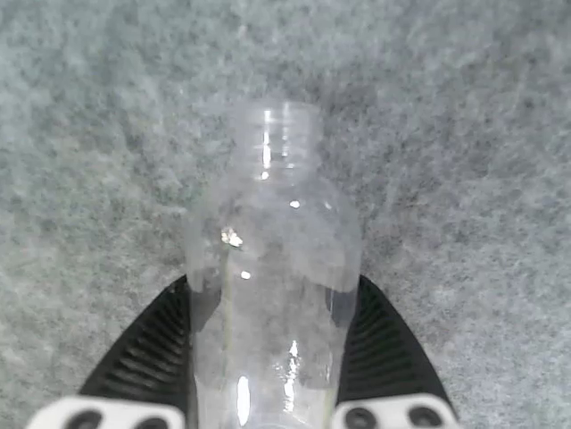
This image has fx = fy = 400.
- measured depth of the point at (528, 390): 14.9 centimetres
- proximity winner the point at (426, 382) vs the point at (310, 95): The point at (426, 382)
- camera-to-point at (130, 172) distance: 11.6 centimetres
